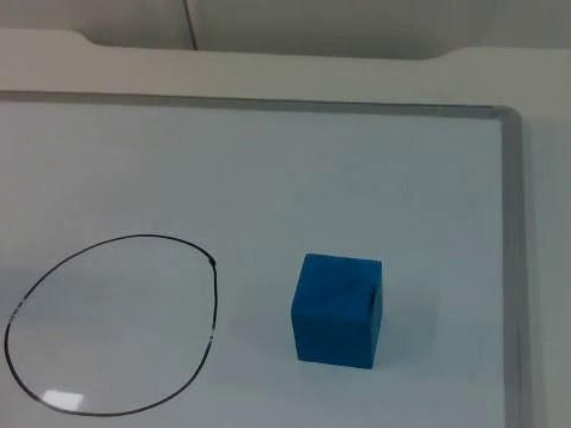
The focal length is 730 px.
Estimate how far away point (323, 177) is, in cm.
59.0
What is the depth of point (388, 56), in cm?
76.2
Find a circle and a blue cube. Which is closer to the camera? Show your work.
Circle: at (108, 337), depth ~ 49.4 cm
Blue cube: at (336, 310), depth ~ 43.0 cm
Comparison: 43.0 < 49.4
Closer: blue cube
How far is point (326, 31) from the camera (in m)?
0.75
